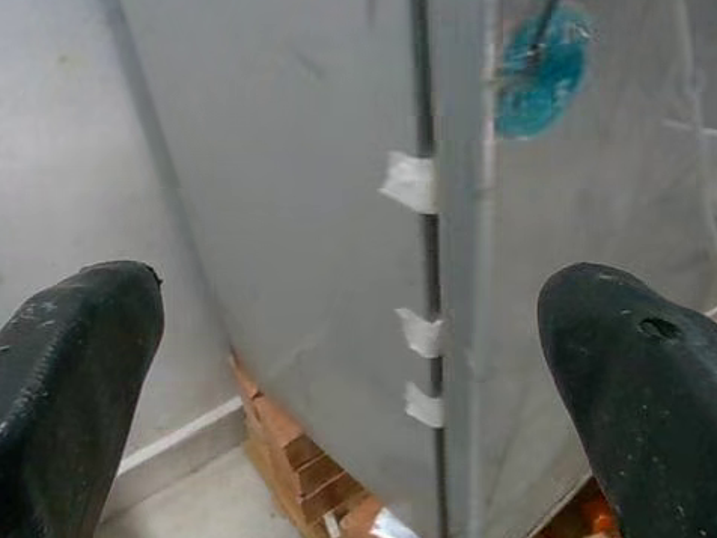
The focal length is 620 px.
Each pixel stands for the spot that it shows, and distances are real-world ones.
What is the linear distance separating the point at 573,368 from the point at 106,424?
6.6 cm

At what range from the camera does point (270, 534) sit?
2.910 feet

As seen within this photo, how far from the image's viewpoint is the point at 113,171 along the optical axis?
71.9 cm

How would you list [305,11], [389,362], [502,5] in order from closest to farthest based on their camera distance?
[502,5] < [305,11] < [389,362]

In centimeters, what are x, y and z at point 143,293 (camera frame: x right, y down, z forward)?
(-3.4, 0.4, 9.4)

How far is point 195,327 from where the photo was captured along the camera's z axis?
0.893 meters

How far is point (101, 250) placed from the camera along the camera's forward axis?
0.752 metres

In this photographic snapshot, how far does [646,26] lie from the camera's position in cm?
39.1

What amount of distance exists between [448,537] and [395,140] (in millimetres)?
410

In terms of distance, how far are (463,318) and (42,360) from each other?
1.208 ft

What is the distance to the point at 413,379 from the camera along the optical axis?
0.492m

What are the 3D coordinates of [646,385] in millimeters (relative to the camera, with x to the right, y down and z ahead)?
(34, 14, 75)

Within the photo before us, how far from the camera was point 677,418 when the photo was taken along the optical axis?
6.9cm

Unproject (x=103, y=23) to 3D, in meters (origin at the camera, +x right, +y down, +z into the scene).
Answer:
(-0.276, -0.266, 0.643)

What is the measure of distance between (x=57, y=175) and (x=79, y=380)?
2.290ft

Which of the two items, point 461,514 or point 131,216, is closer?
point 461,514

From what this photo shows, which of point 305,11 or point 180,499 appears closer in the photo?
point 305,11

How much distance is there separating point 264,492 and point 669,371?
36.99 inches

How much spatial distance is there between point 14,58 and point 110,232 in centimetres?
23.0

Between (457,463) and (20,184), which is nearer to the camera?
(457,463)

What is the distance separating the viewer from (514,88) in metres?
0.327

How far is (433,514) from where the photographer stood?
0.594 metres

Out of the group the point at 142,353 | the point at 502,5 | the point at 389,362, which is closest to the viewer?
the point at 142,353
